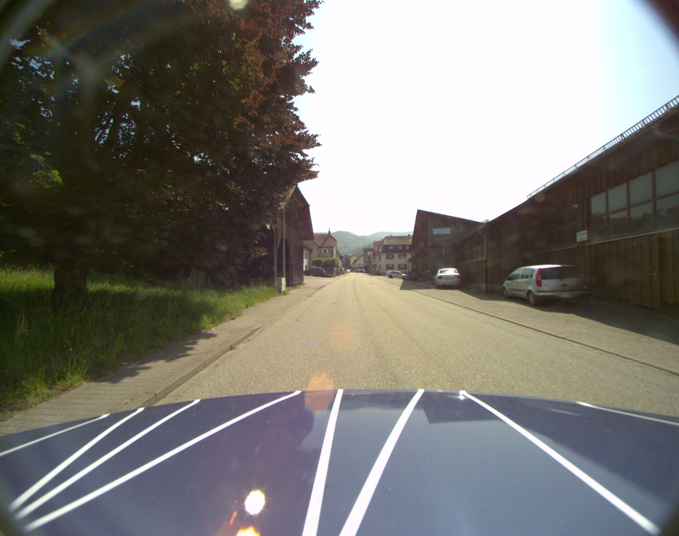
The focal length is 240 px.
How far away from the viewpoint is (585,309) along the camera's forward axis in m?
8.45

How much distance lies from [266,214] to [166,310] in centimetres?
363

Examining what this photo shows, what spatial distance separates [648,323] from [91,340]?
1291cm

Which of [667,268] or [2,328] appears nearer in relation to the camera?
[2,328]

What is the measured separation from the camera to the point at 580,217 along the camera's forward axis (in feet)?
32.4

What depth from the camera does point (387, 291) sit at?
57.4ft

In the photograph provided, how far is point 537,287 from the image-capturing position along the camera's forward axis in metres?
8.76

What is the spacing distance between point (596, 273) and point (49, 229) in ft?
51.2

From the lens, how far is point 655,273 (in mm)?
6900

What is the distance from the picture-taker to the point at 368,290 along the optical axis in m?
18.3

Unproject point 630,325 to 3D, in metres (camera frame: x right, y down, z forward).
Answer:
(8.15, 1.54, 6.70)

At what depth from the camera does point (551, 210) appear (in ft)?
38.9

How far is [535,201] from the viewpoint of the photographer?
41.8 ft

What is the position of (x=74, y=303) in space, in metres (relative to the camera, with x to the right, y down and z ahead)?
(-6.08, 0.75, 5.44)

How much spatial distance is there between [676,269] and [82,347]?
13212mm

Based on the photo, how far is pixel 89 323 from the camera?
482 cm

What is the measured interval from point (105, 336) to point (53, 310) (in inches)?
69.8

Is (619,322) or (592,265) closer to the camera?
(619,322)

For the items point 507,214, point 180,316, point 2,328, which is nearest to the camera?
point 2,328

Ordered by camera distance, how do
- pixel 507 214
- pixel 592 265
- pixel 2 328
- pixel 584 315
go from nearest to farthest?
pixel 2 328, pixel 584 315, pixel 592 265, pixel 507 214

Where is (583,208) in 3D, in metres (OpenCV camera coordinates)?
(9.86, -2.54, 9.70)

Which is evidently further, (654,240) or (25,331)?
(654,240)

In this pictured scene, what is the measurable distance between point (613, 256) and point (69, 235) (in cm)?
1600
